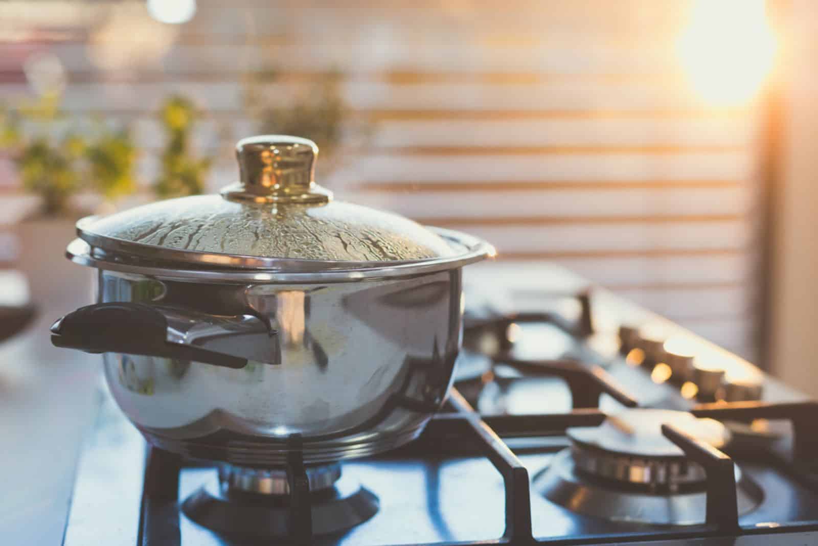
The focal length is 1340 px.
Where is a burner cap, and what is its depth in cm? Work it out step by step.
Position in the image: (644, 448)
Opposite edges: (572, 451), (729, 438)
Apparent size = √((729 - 572)² + (451 - 438)²) = 158 px
True size ≈ 8.9 cm
Distance = focal length × true size / apparent size = 1340 × 8.9 / 158 = 75.5 cm
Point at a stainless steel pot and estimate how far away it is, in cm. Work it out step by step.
Position in the image: (271, 316)
Opposite edges: (55, 323), (457, 330)
Apparent size = √((457 - 55)² + (330 - 323)²) = 402 px
True size ≈ 20.0 cm
Distance = focal length × true size / apparent size = 1340 × 20.0 / 402 = 66.7 cm
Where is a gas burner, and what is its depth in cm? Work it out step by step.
Position in the image: (639, 471)
Opposite edges: (542, 471), (760, 488)
Apparent size = √((760 - 542)² + (488 - 471)²) = 219 px
True size ≈ 12.1 cm
Distance = focal length × true size / apparent size = 1340 × 12.1 / 219 = 74.0 cm
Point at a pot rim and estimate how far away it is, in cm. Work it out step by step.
Position in the image: (278, 266)
Opposite edges: (75, 263), (494, 256)
Apparent size = √((494 - 75)² + (263 - 256)²) = 419 px
True size ≈ 20.3 cm
Distance = focal length × true size / apparent size = 1340 × 20.3 / 419 = 64.9 cm
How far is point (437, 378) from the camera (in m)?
0.706
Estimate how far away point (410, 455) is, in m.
0.811
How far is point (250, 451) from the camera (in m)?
0.677
